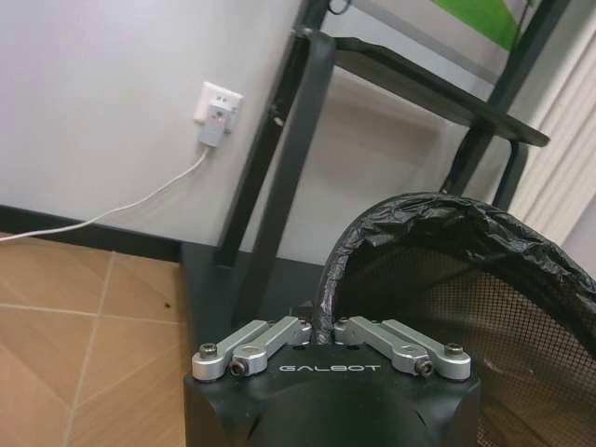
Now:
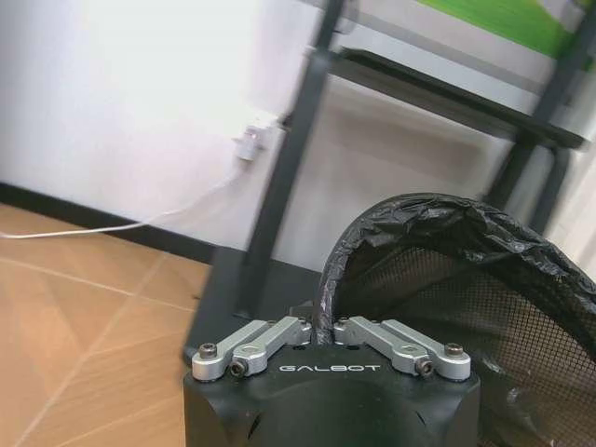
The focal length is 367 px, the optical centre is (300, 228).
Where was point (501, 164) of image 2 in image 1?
[460, 149]
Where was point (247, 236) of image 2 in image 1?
[212, 228]
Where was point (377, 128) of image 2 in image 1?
[347, 110]
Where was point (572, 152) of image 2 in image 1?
[532, 147]
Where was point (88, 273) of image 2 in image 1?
[31, 295]
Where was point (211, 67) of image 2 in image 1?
[165, 34]
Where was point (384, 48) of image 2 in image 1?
[358, 26]
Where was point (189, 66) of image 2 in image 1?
[136, 31]
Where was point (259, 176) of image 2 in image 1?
[223, 163]
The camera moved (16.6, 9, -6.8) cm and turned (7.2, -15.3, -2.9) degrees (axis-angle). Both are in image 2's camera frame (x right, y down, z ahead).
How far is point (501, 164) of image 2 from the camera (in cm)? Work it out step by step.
Match in image 1: (460, 149)
Lens distortion: small
Without the rotation = (460, 149) rotated by (-7.2, 15.3, 2.9) degrees = (594, 199)
Parallax in x = 594 − 501 = 93 px
Pixels from centre = 594 − 300 = 294 px
Depth = (focal length × move right − pixels from centre × move ahead) / parallax = (367 × 16.6 − 294 × (-6.8)) / 93 = (6092.2 − (-1999.2)) / 93 = 8091.4 / 93 = 87.0 cm
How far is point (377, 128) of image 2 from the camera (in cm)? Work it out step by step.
Match in image 1: (347, 110)
Lens distortion: small
Without the rotation = (347, 110) rotated by (-7.2, 15.3, 2.9) degrees = (455, 158)
Parallax in x = 455 − 377 = 78 px
Pixels from centre = 455 − 300 = 155 px
Depth = (focal length × move right − pixels from centre × move ahead) / parallax = (367 × 16.6 − 155 × (-6.8)) / 78 = (6092.2 − (-1054)) / 78 = 7146.2 / 78 = 91.6 cm
